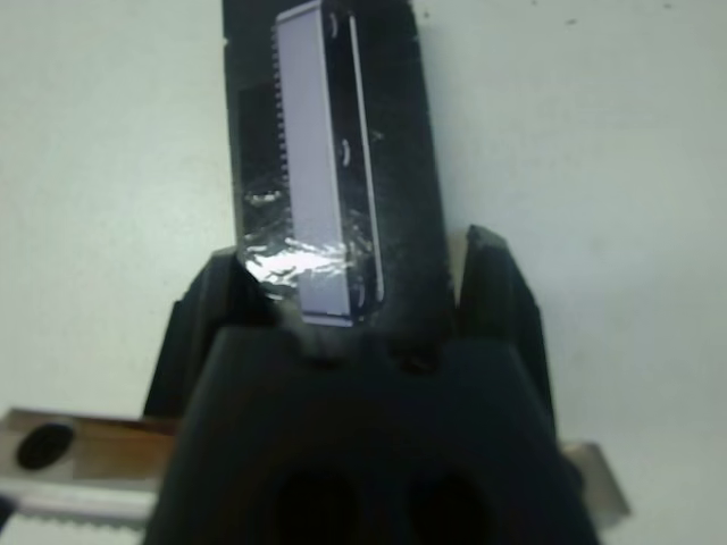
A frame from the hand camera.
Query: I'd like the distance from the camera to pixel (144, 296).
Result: about 9.8 cm
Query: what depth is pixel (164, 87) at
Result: about 9.9 cm
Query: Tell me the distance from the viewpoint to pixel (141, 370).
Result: about 9.9 cm
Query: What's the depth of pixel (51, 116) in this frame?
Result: about 10.0 cm
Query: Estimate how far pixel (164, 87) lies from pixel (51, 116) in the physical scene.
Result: about 3.7 cm
